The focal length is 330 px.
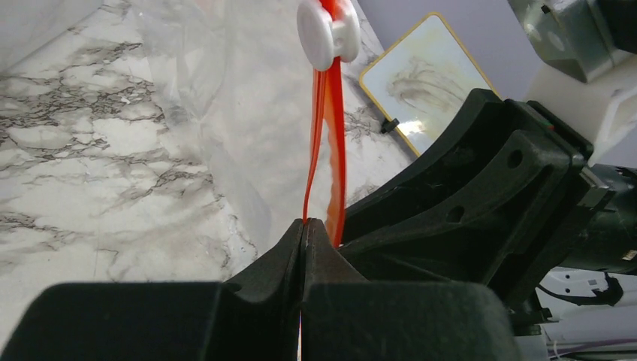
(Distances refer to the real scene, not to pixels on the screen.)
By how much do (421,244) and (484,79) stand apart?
0.617m

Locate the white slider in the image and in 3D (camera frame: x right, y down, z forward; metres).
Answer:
[327,30], at (0.002, -0.046, 0.097)

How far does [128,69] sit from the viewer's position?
351mm

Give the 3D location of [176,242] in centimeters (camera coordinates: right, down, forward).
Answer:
(-14.0, 5.6, 31.4)

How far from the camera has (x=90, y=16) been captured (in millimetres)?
346

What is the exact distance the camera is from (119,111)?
32.7cm

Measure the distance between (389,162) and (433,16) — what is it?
29.8 centimetres

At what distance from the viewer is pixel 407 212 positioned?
17.9cm

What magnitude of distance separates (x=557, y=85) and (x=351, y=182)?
387 millimetres

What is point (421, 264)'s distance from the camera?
0.164 m

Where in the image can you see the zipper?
(338,143)

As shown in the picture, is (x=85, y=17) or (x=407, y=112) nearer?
(x=85, y=17)

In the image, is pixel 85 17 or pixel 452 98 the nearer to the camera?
pixel 85 17

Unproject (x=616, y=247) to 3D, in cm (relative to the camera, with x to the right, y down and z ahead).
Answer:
(13.6, 2.9, 14.9)

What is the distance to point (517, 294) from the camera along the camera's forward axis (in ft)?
0.504

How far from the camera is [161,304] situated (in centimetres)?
3.2

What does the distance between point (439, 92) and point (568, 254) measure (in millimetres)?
561

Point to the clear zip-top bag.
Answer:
(225, 98)

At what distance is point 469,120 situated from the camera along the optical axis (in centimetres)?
16.2

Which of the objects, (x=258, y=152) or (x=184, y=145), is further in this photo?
(x=258, y=152)
